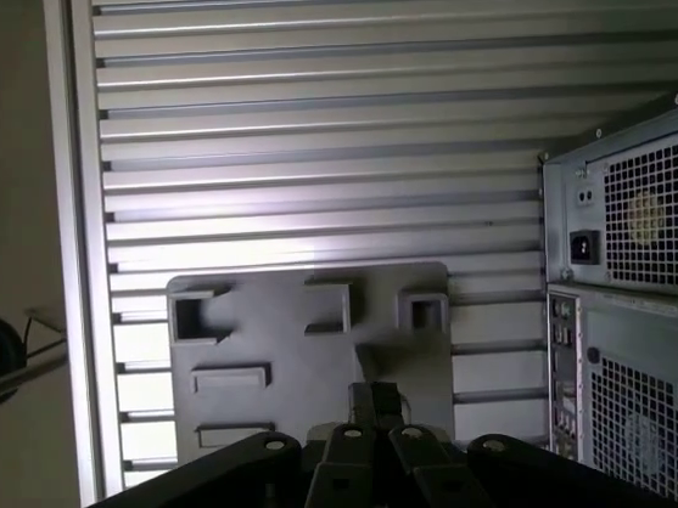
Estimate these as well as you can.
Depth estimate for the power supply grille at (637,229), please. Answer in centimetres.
Roughly 28.0 cm.
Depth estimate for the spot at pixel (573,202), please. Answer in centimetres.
Roughly 35.1 cm.
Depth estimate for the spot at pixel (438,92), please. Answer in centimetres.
Roughly 37.3 cm.
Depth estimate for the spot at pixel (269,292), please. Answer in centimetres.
Roughly 36.8 cm.
